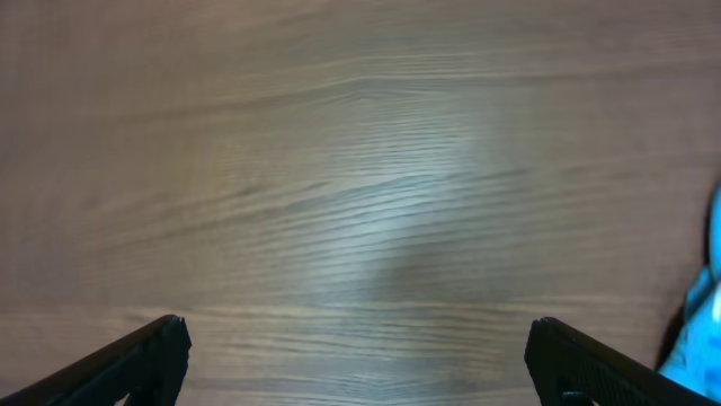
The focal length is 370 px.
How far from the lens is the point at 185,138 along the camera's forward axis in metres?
0.394

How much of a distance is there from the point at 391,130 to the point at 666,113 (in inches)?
9.77

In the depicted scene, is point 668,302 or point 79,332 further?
point 79,332

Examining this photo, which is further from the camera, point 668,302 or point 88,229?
point 88,229

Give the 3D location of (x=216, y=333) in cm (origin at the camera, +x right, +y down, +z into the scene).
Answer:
(-14.4, 13.5, 37.2)

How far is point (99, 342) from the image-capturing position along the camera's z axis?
0.391 metres

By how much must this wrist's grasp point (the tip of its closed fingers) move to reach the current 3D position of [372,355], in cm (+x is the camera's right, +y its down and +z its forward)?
(1.5, 11.2, 25.4)

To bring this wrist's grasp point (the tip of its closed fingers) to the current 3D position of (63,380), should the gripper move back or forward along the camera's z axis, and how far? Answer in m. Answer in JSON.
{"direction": "back", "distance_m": 0.035}

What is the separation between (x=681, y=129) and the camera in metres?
0.324

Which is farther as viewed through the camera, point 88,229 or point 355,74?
point 88,229

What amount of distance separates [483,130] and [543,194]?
8.1cm

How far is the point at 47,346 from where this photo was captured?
1.309ft

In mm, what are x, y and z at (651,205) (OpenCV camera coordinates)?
(263, 4, 323)

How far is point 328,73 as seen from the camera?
37.6cm

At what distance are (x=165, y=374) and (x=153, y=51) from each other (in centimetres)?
42.8

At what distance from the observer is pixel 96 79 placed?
41.6 centimetres

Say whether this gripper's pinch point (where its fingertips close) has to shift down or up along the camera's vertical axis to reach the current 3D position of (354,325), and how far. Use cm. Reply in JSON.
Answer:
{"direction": "down", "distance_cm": 8.5}

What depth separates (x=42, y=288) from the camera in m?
0.406

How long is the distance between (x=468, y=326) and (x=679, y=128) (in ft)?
0.854

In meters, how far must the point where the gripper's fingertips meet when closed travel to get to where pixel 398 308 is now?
0.265

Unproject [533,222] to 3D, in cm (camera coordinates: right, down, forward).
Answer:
(16.3, 1.9, 33.6)

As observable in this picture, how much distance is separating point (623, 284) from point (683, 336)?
0.172ft

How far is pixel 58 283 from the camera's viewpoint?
404mm

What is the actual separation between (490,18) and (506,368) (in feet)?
1.089

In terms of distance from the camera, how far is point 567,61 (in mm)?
343
